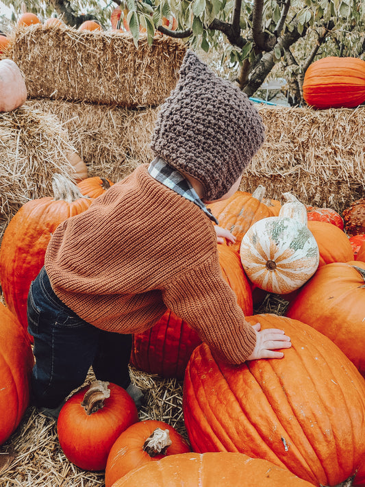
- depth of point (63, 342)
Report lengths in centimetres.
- 86 centimeters
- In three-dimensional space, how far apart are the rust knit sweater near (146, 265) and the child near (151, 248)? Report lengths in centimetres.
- 3 centimeters
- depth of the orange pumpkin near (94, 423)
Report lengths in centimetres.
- 84 centimeters
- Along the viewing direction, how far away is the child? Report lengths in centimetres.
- 73 centimeters
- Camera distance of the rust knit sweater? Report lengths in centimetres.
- 74 centimeters
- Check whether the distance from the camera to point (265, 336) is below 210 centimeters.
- yes
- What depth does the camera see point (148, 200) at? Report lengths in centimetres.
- 73 centimeters
